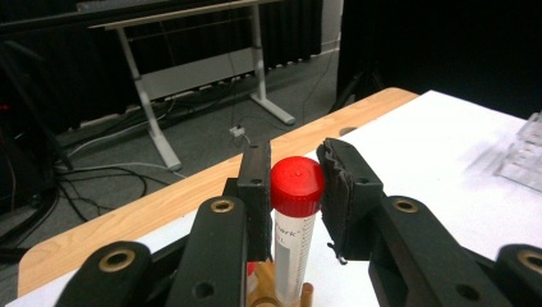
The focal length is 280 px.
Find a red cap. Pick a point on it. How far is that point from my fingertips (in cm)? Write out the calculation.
Where the fingertips would meet: pixel (296, 170), depth ≈ 11.2 cm
Red cap: pixel (295, 173), depth ≈ 9.2 cm
Forward = object depth - fingertip depth = 9.2 - 11.2 = -2.0 cm
Right of the fingertips ≈ -0.2 cm
Down from the fingertips ≈ 0.0 cm
Distance = sqrt(forward^2 + right^2 + down^2) = sqrt((-2.0)^2 + (-0.2)^2 + 0.0^2) = 2.0 cm
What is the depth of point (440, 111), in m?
0.553
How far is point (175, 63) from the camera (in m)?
1.729
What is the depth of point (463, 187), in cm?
38.7
